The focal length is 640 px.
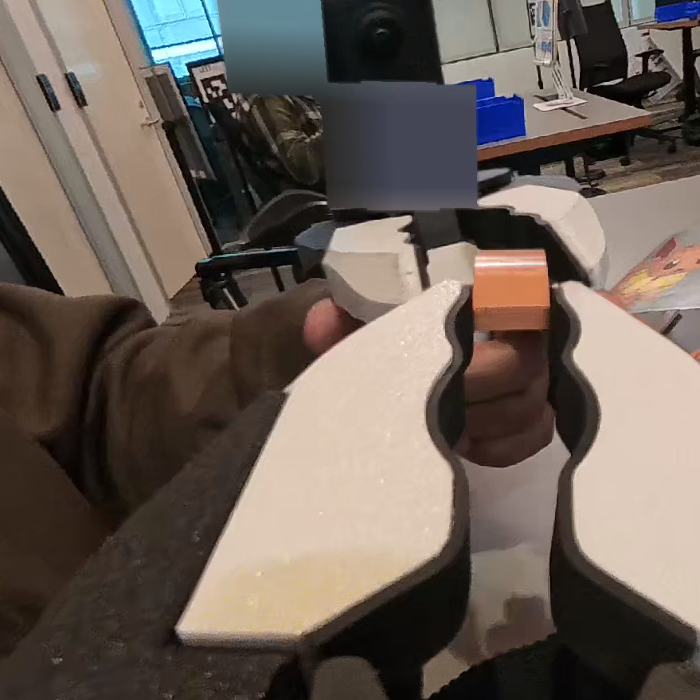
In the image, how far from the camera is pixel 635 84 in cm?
389.5

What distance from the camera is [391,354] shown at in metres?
0.105

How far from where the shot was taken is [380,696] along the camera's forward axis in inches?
2.36

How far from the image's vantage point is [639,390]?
0.290ft

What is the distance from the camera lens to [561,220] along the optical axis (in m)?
0.154

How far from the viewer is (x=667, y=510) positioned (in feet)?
0.231

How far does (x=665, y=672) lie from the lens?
55 millimetres

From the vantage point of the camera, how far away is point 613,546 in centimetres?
6.8
